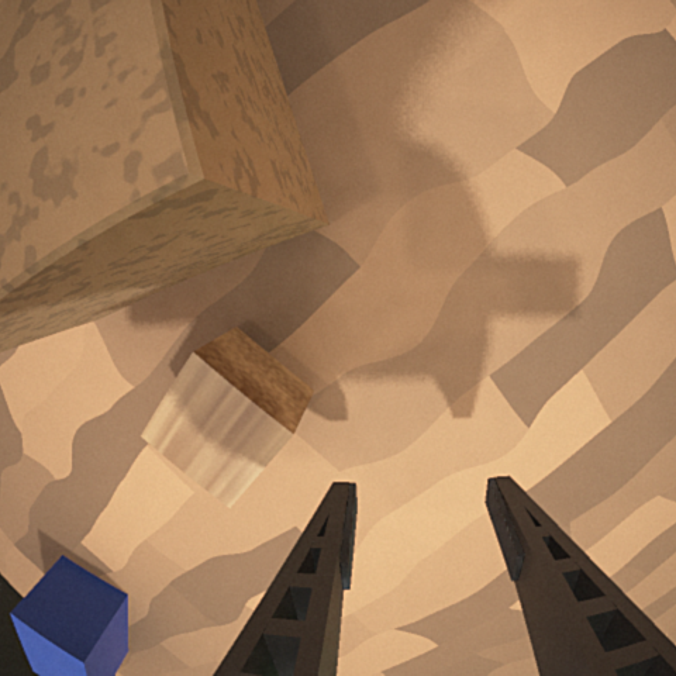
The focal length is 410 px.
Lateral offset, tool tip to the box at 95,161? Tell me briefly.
35 millimeters to the left, roughly.

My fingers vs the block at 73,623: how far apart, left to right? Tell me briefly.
From here, 137 millimeters to the left.

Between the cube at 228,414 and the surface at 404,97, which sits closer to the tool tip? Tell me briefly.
The cube at 228,414 — that one's closer.

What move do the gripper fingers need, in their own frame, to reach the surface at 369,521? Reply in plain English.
13 millimeters to the left, 32 millimeters down and 28 millimeters forward from the fingertips.

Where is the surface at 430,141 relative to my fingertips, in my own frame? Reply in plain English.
Looks like 3 millimeters to the right, 82 millimeters up and 32 millimeters forward.

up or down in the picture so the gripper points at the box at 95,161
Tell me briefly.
It's up.

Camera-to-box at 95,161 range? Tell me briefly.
About 28 millimeters.

